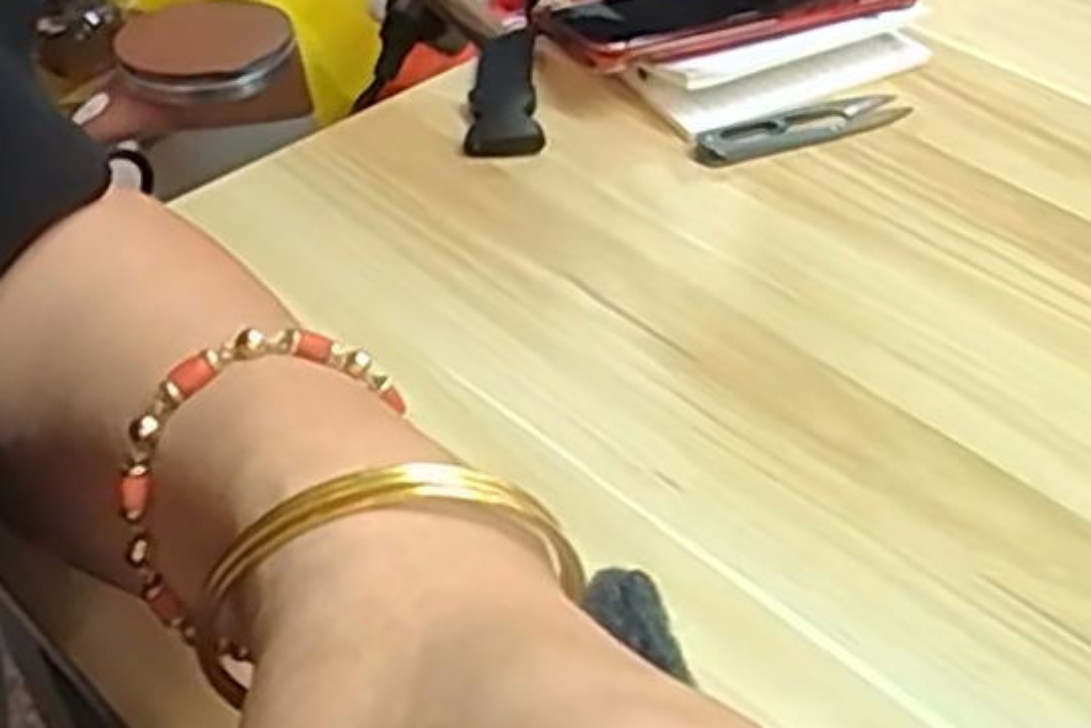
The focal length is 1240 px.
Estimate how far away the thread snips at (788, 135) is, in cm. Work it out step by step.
Endpoints: (692, 158), (909, 105)
Real span ≈ 9.7 cm
Span in the image = √((909 − 692)² + (158 − 105)²) = 223 px
Depth = focal length × real span ÷ span in the image = 1240 × 9.7 ÷ 223 = 53.9 cm
